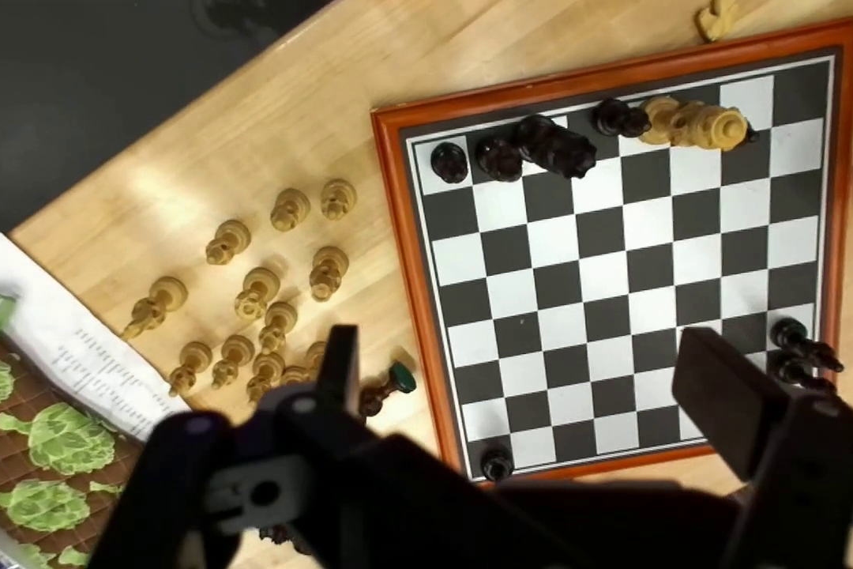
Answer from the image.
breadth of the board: 36.8 cm
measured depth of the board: 49.1 cm
